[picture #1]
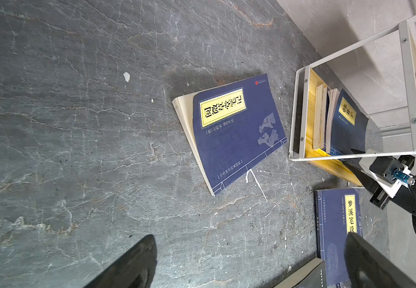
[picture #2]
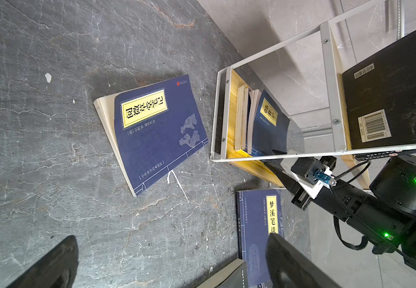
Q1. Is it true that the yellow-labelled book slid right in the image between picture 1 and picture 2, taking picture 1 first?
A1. no

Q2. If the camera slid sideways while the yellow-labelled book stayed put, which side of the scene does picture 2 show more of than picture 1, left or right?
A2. right

